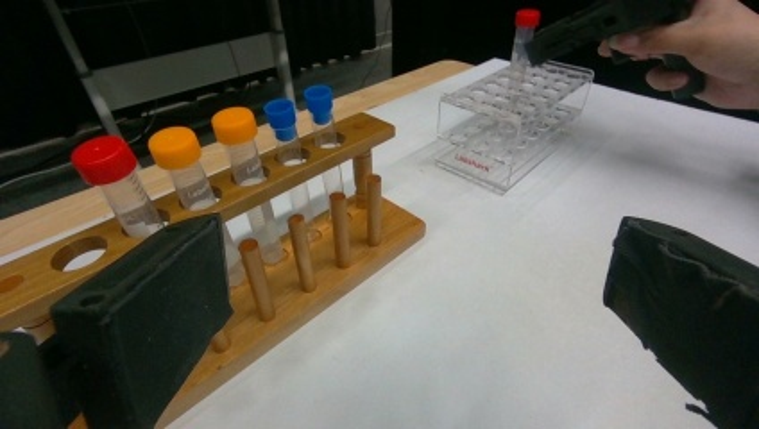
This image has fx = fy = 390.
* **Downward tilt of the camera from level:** 39 degrees
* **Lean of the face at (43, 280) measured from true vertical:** 86 degrees
